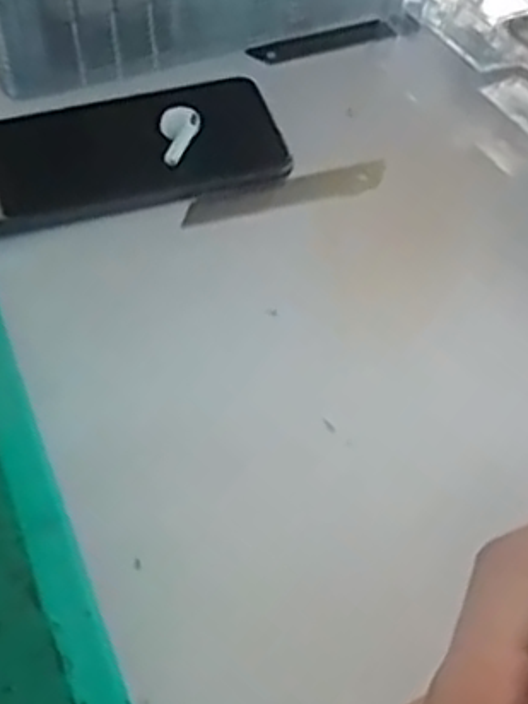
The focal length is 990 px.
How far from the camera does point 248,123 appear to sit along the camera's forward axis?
49.6cm

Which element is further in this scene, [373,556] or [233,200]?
[233,200]

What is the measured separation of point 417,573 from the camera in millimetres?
349

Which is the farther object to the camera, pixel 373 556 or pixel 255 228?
pixel 255 228

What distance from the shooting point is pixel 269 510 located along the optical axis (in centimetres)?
36.3

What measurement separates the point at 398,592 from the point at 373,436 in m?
0.065

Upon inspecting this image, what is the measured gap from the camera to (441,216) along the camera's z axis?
18.43 inches

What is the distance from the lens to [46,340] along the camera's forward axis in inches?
15.99

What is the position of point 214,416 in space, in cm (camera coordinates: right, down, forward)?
(-2.0, 2.5, 38.8)

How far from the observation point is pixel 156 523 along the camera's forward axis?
0.355 m

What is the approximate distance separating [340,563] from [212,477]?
0.056m

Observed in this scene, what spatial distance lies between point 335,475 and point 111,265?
0.141m

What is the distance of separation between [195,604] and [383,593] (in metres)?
0.065

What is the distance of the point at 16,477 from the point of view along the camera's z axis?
27.1 centimetres

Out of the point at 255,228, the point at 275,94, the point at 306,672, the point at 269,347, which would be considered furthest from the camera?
the point at 275,94

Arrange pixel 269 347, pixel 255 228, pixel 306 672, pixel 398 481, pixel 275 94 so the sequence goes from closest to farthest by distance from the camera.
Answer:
pixel 306 672 < pixel 398 481 < pixel 269 347 < pixel 255 228 < pixel 275 94

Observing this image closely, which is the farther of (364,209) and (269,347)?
(364,209)

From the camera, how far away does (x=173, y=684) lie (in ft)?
1.035

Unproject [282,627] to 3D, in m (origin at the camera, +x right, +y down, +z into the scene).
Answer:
(0.006, 0.093, 0.333)

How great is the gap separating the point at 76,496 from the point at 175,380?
65 mm

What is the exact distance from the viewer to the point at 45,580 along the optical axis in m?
0.252

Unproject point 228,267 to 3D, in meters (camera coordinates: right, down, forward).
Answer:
(-0.016, -0.037, 0.442)

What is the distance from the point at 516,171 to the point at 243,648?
10.35 inches
